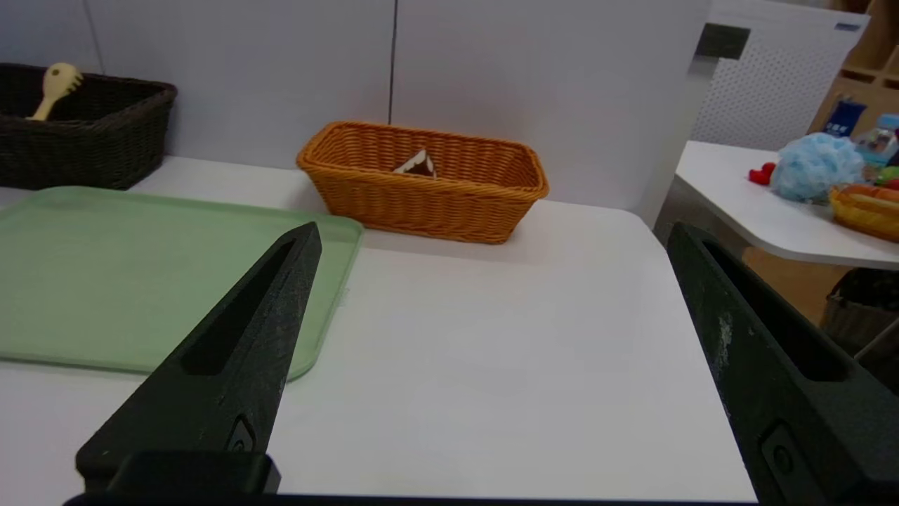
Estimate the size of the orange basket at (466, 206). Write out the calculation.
True span: about 26.6 cm
Edge pixels: (299, 166), (540, 198)
Span in the image = sqrt((540 - 299)^2 + (198 - 166)^2) = 243 px
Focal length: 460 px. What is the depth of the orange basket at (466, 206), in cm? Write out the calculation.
Depth = focal length * true span / span in the image = 460 * 26.6 / 243 = 50.4 cm
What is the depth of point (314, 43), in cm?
60.9
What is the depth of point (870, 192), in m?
0.778
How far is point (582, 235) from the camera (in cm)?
62.7
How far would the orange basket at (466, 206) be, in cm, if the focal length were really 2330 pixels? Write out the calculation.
Depth = focal length * true span / span in the image = 2330 * 26.6 / 243 = 255.1 cm
